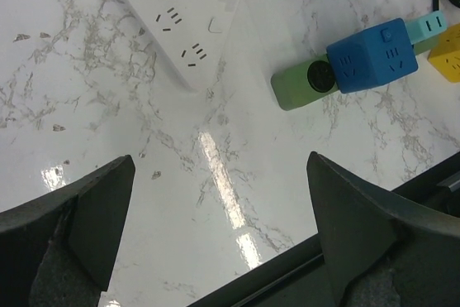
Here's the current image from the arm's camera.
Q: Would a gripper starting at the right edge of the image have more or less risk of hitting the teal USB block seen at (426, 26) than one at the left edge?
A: more
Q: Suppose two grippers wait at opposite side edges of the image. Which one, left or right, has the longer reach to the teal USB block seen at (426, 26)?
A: left
